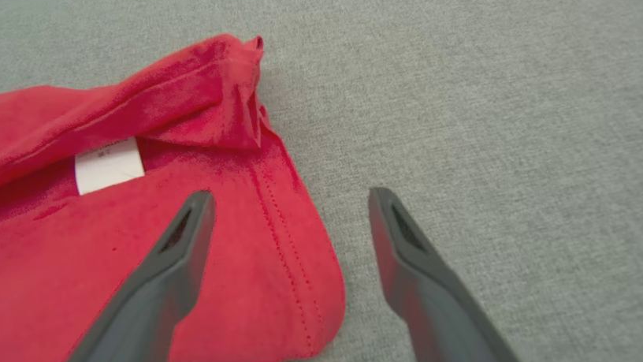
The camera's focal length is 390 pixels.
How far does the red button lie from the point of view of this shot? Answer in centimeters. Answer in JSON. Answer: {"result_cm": null}
Find a white label. Give the pixel, then the depth in centimeters. Answer in JSON. Answer: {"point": [108, 165], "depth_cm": 15.5}
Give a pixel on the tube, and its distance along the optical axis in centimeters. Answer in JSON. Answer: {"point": null, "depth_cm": null}
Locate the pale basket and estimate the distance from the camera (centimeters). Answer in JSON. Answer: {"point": null, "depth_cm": null}
